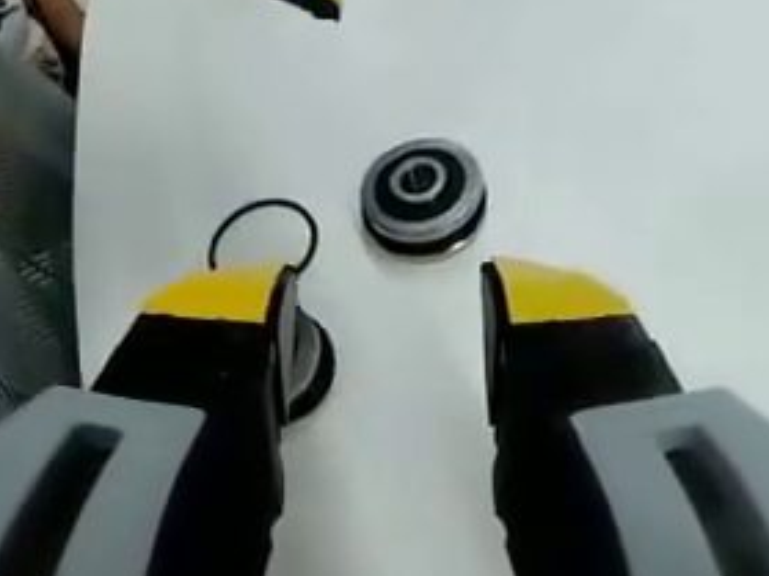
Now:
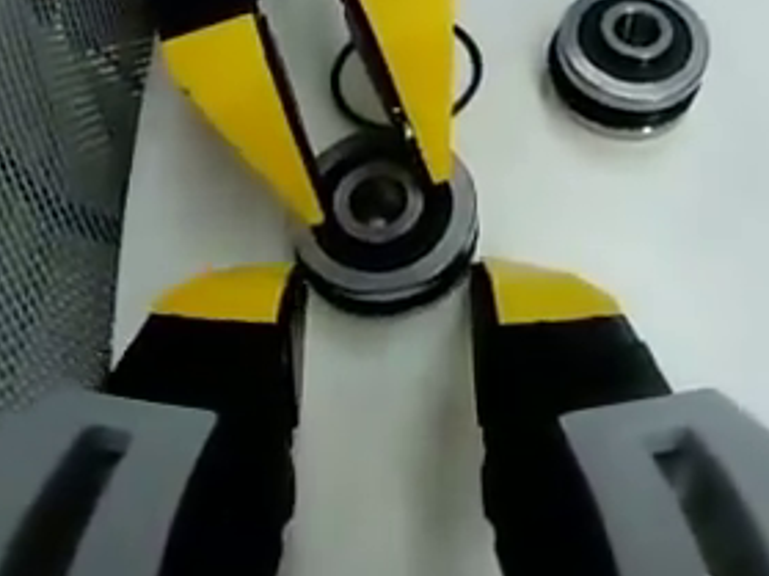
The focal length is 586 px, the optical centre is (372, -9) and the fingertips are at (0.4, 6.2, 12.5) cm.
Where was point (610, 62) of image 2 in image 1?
[405, 207]
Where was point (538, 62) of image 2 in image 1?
[356, 216]
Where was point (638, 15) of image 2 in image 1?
[418, 168]
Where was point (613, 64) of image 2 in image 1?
[408, 209]
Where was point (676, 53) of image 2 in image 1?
[455, 188]
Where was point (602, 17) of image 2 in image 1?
[390, 177]
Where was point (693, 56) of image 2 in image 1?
[467, 188]
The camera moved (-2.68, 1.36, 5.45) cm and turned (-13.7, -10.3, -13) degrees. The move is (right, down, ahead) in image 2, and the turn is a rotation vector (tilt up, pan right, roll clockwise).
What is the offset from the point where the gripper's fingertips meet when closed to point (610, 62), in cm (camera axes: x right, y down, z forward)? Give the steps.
Same point in image 1: (405, 207)
Lens distortion: too large to triangulate
Depth by eye ~ 13.7 cm
Right of the camera ~ 5.9 cm
Down from the camera ~ 1.7 cm
From the fingertips = (right, down, depth) - fingertips = (5.9, 1.7, 13.7) - (0.4, 6.2, 12.5) = (5.5, -4.5, 1.2) cm
If I closed now, would that point be between the fingertips? no
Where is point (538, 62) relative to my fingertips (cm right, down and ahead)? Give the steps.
Same point in image 1: (356, 216)
Lens distortion: too large to triangulate
Depth by eye ~ 16.3 cm
Right of the camera ~ 4.8 cm
Down from the camera ~ 2.0 cm
From the fingertips = (right, down, depth) - fingertips = (4.8, 2.0, 16.3) - (0.4, 6.2, 12.5) = (4.4, -4.2, 3.8) cm
If I closed now, would that point be between the fingertips? no
